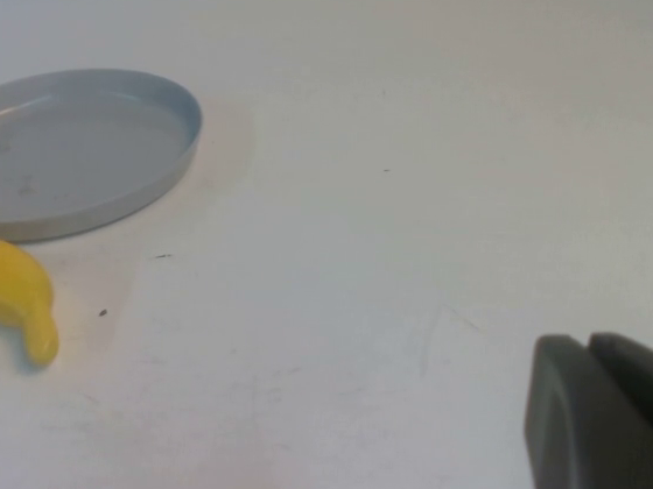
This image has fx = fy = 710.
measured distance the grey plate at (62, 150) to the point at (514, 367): 32.4 cm.
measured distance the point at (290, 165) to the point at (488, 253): 14.6 cm.
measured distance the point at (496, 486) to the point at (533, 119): 30.2 cm.
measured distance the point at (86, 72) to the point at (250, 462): 36.6 cm.
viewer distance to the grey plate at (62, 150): 47.1 cm.
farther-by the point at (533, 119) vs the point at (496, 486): 23.1 cm.
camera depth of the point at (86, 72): 53.3 cm.
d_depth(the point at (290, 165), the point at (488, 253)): 7.9 cm.
